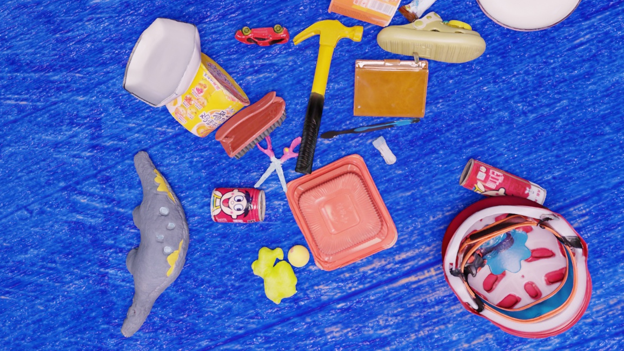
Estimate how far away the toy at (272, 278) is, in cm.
93.6
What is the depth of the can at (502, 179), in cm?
87.6
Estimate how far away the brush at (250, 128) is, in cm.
93.6
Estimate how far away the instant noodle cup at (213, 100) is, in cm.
93.2
